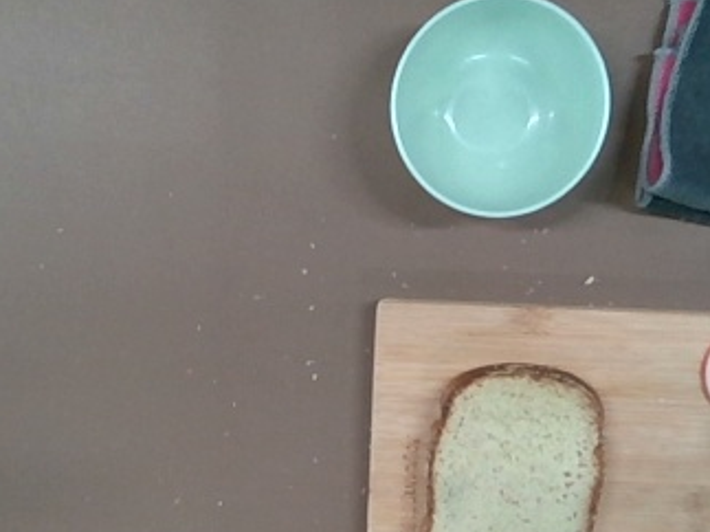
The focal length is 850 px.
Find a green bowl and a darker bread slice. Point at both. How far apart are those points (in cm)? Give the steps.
Green bowl: at (502, 91), depth ≈ 49.6 cm
Darker bread slice: at (517, 456), depth ≈ 53.8 cm
Difference across the image ≈ 21.9 cm
Depth difference = 53.8 - 49.6 = 4.2 cm
Total distance = √(difference across the image² + depth difference²) = √(21.9² + 4.2²) = 22.3 cm
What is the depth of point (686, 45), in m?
0.48
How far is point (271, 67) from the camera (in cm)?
51.2
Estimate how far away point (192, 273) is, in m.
0.54
